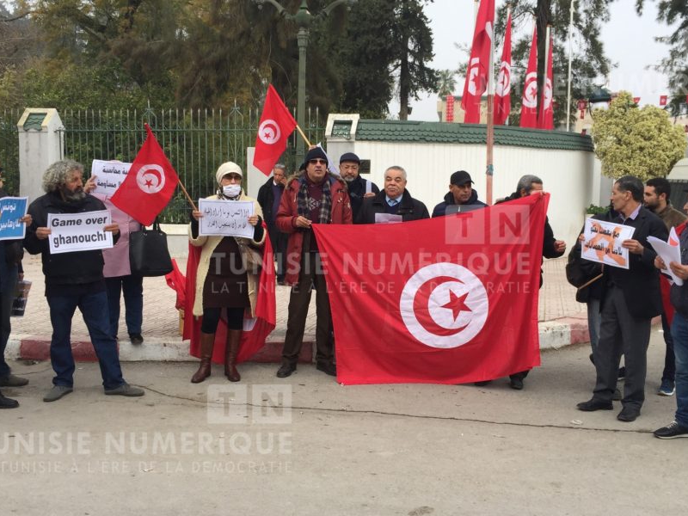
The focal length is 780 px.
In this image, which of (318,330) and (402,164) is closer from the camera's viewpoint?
(318,330)

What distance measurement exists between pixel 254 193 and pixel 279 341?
25.7 ft

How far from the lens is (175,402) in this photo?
634cm

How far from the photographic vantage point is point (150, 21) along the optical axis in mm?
30321

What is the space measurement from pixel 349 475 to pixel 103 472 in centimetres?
148

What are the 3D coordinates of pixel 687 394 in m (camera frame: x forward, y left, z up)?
(5.39, -2.41, -0.96)

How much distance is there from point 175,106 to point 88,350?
2095 centimetres

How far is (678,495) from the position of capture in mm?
4386

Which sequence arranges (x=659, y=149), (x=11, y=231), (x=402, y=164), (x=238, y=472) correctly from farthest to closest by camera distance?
1. (x=659, y=149)
2. (x=402, y=164)
3. (x=11, y=231)
4. (x=238, y=472)

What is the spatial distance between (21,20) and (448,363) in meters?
43.3

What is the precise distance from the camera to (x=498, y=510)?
4.18 m

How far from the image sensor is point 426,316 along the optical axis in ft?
22.1

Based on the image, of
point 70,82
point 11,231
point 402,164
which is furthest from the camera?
point 70,82

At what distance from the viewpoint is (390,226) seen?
6.84 metres

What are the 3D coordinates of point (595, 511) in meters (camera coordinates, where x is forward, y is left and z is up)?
(4.17, -1.36, -1.37)

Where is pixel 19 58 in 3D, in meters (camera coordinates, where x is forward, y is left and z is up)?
(34.63, 14.20, 8.75)

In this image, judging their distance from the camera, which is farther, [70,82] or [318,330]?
[70,82]

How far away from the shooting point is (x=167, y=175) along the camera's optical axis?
7.29 m

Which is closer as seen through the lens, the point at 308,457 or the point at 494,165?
the point at 308,457

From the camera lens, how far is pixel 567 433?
5565 millimetres

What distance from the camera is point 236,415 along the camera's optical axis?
19.4 ft

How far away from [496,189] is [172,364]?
1002cm

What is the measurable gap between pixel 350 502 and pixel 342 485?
0.85 ft
